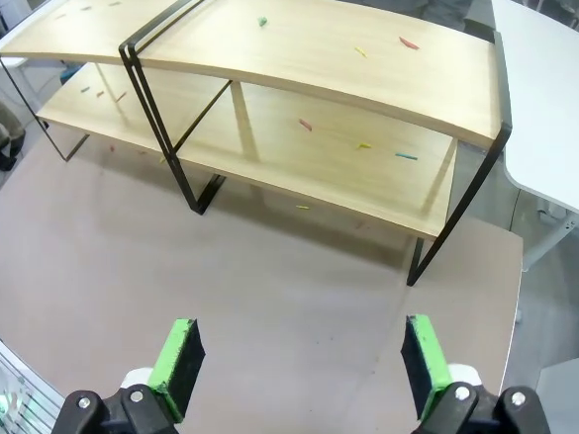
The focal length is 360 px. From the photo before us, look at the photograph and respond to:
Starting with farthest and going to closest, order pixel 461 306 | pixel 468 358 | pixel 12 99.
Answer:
pixel 12 99
pixel 461 306
pixel 468 358

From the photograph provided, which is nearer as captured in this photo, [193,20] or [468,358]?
[193,20]

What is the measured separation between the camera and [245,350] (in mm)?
520

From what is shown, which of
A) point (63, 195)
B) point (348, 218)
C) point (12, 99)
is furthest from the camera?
point (12, 99)

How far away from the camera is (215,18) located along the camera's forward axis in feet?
1.304

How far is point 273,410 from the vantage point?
0.471 metres

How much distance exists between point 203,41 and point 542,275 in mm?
1621

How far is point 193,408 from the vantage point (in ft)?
1.557

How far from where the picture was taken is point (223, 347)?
524 mm

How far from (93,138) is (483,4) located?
305.7cm

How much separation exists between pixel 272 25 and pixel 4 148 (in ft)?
7.319

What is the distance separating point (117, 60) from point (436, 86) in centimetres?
37.1

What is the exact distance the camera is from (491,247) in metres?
0.585

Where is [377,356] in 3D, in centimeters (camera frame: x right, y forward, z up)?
(13.4, 50.4, -21.2)

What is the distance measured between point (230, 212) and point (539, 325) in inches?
53.77

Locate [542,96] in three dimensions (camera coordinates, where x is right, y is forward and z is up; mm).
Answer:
(693, 769, 339)

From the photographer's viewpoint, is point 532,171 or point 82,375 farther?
point 532,171

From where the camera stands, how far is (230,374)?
0.502 m

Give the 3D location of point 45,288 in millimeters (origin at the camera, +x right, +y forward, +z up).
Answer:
(-487, 586, -137)

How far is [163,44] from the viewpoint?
37.2cm

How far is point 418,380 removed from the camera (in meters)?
0.103

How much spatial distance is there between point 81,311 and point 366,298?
505 mm

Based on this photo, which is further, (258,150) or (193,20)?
(258,150)
